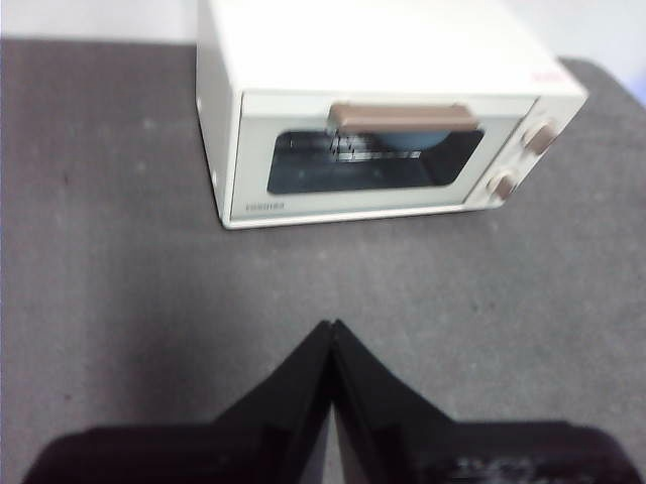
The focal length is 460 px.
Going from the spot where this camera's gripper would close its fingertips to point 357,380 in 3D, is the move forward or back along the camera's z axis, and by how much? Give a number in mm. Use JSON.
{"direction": "back", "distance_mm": 30}

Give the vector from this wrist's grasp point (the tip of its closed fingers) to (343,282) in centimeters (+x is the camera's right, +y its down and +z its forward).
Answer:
(1.3, 1.5, 37.8)

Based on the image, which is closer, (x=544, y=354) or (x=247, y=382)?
(x=247, y=382)

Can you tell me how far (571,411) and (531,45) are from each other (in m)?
0.39

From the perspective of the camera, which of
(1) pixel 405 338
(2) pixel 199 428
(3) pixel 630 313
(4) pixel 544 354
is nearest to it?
(2) pixel 199 428

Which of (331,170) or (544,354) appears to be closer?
(331,170)

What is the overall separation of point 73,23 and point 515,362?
692 millimetres

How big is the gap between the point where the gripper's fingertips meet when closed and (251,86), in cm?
27.3

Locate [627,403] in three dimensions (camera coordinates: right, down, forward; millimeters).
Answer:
(320, 175, 496)

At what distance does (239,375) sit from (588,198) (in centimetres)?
58.3

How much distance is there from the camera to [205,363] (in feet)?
1.35

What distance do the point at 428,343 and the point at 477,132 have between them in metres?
0.22

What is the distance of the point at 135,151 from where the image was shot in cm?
53.9

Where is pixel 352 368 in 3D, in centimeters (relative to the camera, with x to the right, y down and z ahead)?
(0.5, 2.7, 9.9)

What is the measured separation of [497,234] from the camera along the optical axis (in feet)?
1.98

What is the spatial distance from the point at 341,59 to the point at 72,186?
31.6cm

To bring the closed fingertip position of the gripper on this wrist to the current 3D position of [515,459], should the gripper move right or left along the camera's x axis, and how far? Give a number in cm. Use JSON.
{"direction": "right", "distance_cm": 2.0}

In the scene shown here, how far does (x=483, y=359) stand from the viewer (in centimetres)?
48.6

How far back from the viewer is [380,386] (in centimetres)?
9.1

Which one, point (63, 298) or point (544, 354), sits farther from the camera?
point (544, 354)

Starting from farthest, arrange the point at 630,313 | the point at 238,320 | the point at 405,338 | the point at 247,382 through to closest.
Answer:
1. the point at 630,313
2. the point at 405,338
3. the point at 238,320
4. the point at 247,382

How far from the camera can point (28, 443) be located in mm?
345

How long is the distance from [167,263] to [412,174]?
0.923ft

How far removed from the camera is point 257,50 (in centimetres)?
37.1

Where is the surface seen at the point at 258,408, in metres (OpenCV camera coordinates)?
(-0.013, 0.030, 0.083)

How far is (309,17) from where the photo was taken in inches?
16.60

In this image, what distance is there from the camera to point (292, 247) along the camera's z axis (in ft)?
1.68
